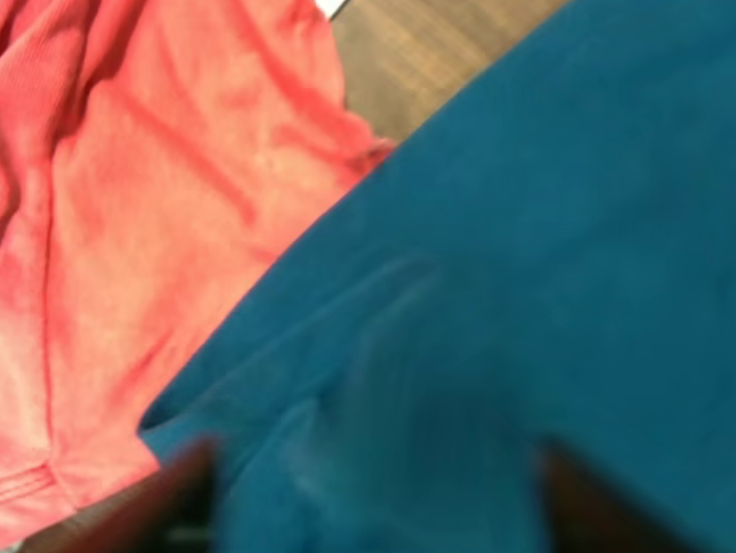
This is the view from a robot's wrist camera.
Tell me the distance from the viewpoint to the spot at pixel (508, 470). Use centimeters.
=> Somewhere near 19.3 centimetres.
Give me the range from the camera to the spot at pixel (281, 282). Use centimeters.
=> The camera is 18.0 centimetres from the spot at pixel (281, 282).
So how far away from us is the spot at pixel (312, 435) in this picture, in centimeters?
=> Maybe 17.8 centimetres.
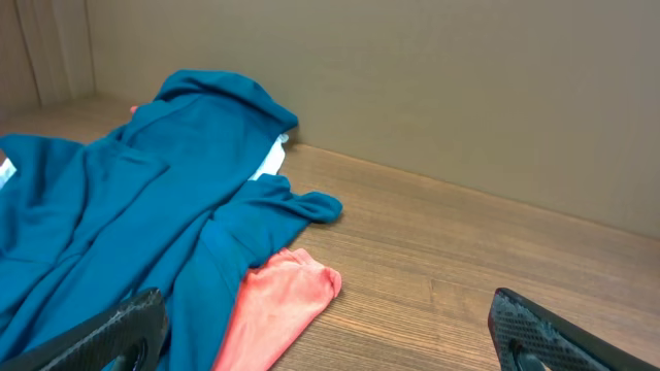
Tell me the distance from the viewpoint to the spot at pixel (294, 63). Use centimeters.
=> Somewhere near 55.4 centimetres.
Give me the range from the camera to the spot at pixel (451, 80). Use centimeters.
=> The camera is 52.7 centimetres from the spot at pixel (451, 80).
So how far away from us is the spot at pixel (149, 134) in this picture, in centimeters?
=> Maybe 43.3 centimetres.
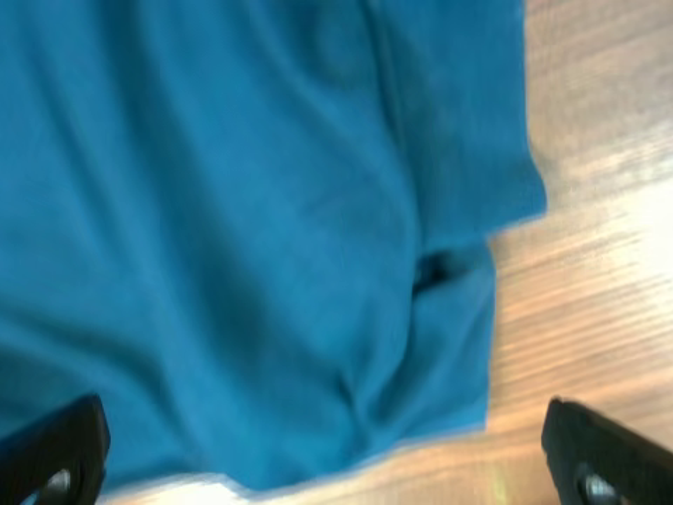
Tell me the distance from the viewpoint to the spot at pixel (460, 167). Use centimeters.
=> Somewhere near 23.0 centimetres.
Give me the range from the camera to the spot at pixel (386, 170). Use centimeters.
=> The camera is 23.3 centimetres from the spot at pixel (386, 170).
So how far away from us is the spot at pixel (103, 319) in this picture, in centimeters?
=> Maybe 28.7 centimetres.
